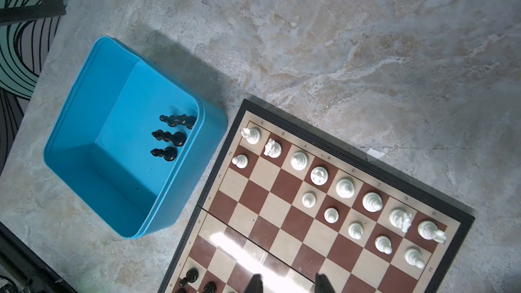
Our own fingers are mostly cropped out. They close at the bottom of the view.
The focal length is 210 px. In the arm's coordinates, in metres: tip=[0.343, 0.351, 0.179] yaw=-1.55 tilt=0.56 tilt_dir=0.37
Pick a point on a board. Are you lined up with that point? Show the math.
Board: at (253, 231)
Spot straight below the gripper: (312, 220)
Gap right in the image ≈ -0.073 m
Gap up in the image ≈ -0.015 m
Image right, in the arm's axes = (cos(yaw), sin(yaw)) = (cos(-1.55), sin(-1.55)) = (0.021, -1.000)
Image up, in the arm's axes = (-sin(yaw), cos(yaw)) = (1.000, 0.021)
Move = gap right × image right + gap up × image up = -0.073 × (0.021, -1.000) + (-0.015) × (1.000, 0.021) = (-0.017, 0.073) m
New position = tip + move = (0.343, 0.351) + (-0.017, 0.073) = (0.326, 0.424) m
Distance to move = √((-0.017)² + 0.073²) = 0.075 m
Lined up (within 0.02 m)? 0.075 ≥ 0.02, so no
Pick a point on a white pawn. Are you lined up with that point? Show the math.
White pawn: at (428, 229)
Spot straight below the gripper: (312, 220)
Gap right in the image ≈ 0.118 m
Gap up in the image ≈ -0.004 m
Image right, in the arm's axes = (cos(yaw), sin(yaw)) = (cos(-1.55), sin(-1.55)) = (0.021, -1.000)
Image up, in the arm's axes = (-sin(yaw), cos(yaw)) = (1.000, 0.021)
Move = gap right × image right + gap up × image up = 0.118 × (0.021, -1.000) + (-0.004) × (1.000, 0.021) = (-0.002, -0.118) m
New position = tip + move = (0.343, 0.351) + (-0.002, -0.118) = (0.341, 0.233) m
Distance to move = √((-0.002)² + (-0.118)²) = 0.118 m
Lined up (within 0.02 m)? 0.118 ≥ 0.02, so no
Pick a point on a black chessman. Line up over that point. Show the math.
Black chessman: at (167, 154)
Spot straight below the gripper: (312, 220)
Gap right in the image ≈ -0.200 m
Gap up in the image ≈ 0.079 m
Image right, in the arm's axes = (cos(yaw), sin(yaw)) = (cos(-1.55), sin(-1.55)) = (0.021, -1.000)
Image up, in the arm's axes = (-sin(yaw), cos(yaw)) = (1.000, 0.021)
Move = gap right × image right + gap up × image up = -0.200 × (0.021, -1.000) + 0.079 × (1.000, 0.021) = (0.075, 0.202) m
New position = tip + move = (0.343, 0.351) + (0.075, 0.202) = (0.418, 0.553) m
Distance to move = √(0.075² + 0.202²) = 0.215 m
Lined up to begin with (within 0.02 m)? 0.215 ≥ 0.02, so no
